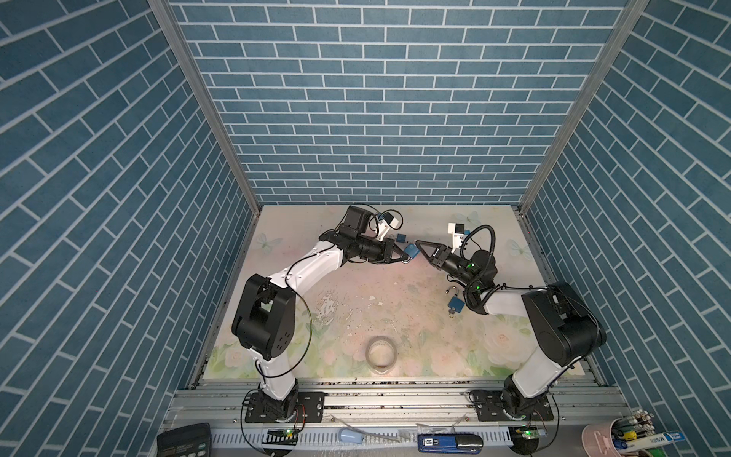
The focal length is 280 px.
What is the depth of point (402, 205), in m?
1.25
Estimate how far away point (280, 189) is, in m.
1.20
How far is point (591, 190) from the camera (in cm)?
88.0
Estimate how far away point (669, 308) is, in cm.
64.2
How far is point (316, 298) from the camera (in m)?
0.96
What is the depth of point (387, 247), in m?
0.75
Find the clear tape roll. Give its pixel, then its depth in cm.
(381, 352), 84.8 cm
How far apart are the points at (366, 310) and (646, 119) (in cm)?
92.4
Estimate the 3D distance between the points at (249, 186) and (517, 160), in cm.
108.3
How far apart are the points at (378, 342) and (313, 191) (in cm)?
68.3
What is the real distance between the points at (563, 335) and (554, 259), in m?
0.69
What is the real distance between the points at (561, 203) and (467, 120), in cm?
46.4
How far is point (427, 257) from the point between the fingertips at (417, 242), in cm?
6.0
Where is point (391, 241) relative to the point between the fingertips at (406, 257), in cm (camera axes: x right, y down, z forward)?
-4.6, -4.8, -6.6
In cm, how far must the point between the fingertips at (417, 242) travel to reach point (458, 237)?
12.1
